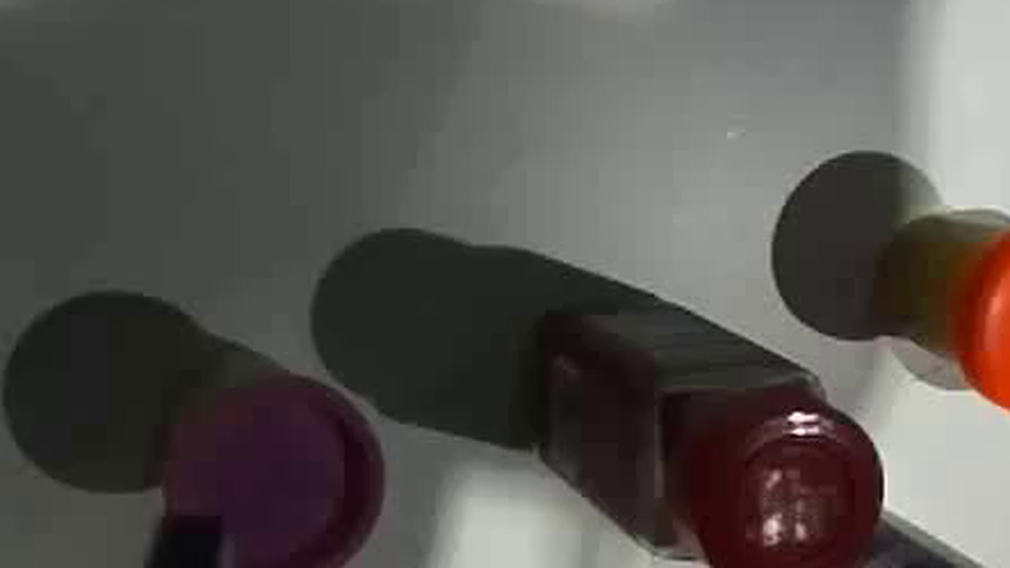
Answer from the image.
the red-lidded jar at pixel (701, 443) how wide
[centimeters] 5.6 cm
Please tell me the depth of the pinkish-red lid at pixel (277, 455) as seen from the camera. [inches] 14.9 in
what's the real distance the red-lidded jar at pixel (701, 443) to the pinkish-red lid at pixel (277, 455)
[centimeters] 9.4 cm
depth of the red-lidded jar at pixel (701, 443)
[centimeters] 36.0 cm
